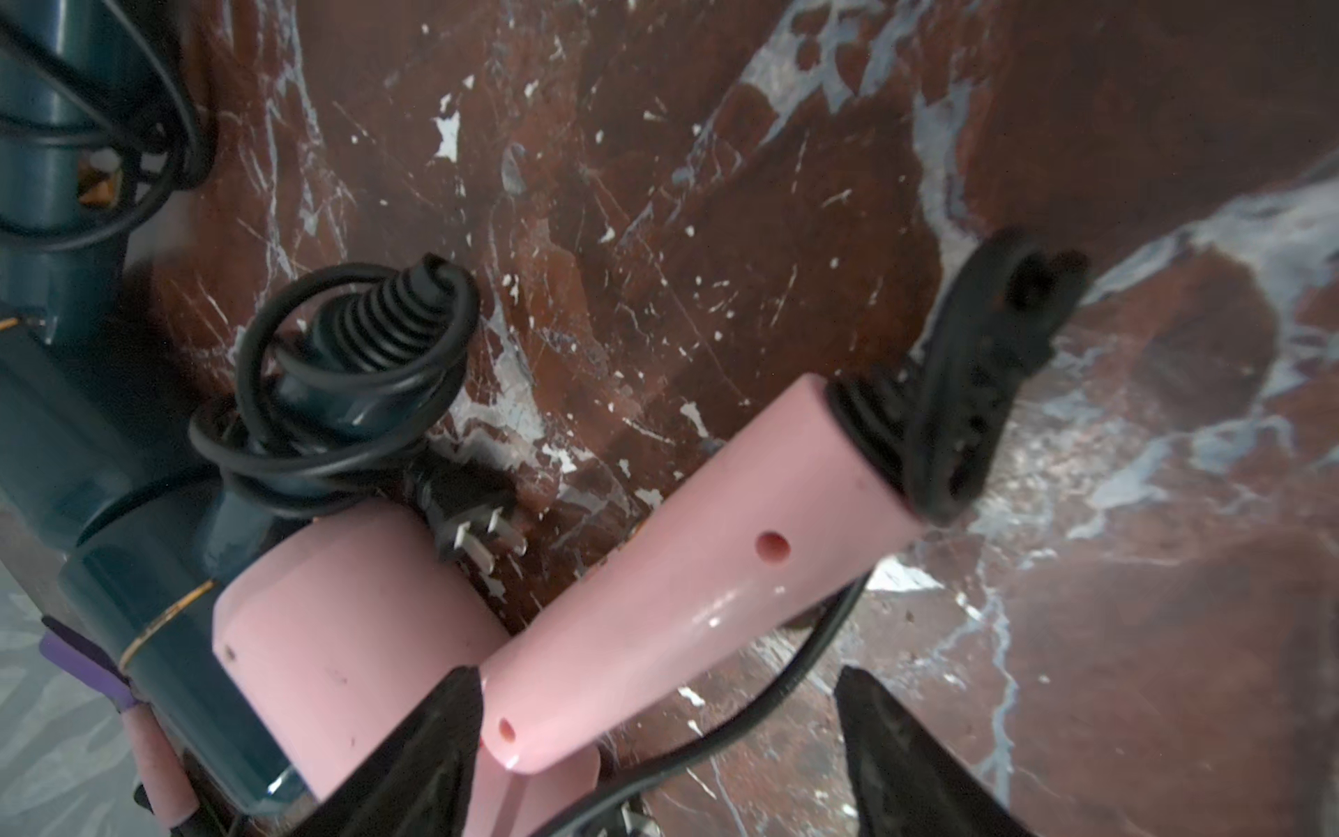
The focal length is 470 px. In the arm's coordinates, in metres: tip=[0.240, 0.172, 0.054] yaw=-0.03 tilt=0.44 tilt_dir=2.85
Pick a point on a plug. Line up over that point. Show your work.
Plug: pixel (462, 495)
Spot straight below the gripper: (666, 671)
Gap right in the image: about -0.083 m
Gap up in the image: about 0.008 m
Image right, in the arm's axes = (cos(yaw), sin(yaw)) = (cos(-0.03), sin(-0.03)) = (1.000, -0.030)
Image up, in the arm's axes = (-sin(yaw), cos(yaw)) = (0.030, 1.000)
Move = gap right * image right + gap up * image up = -0.083 * (1.000, -0.030) + 0.008 * (0.030, 1.000) = (-0.083, 0.010) m
Target = tip + move = (0.240, 0.172) + (-0.083, 0.010) = (0.157, 0.182) m
Distance to move = sqrt((-0.083)^2 + 0.010^2) = 0.084 m
Lined up to begin with (within 0.02 m)? 0.084 >= 0.02, so no
